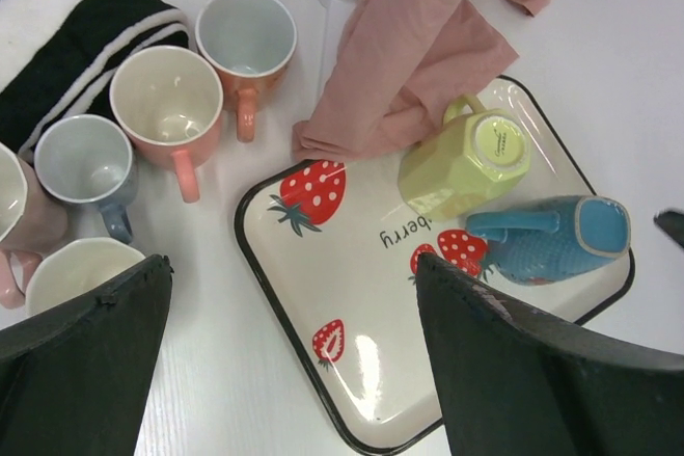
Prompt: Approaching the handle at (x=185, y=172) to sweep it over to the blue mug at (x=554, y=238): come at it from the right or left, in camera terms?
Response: Left

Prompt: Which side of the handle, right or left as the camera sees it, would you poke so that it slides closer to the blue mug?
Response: Left

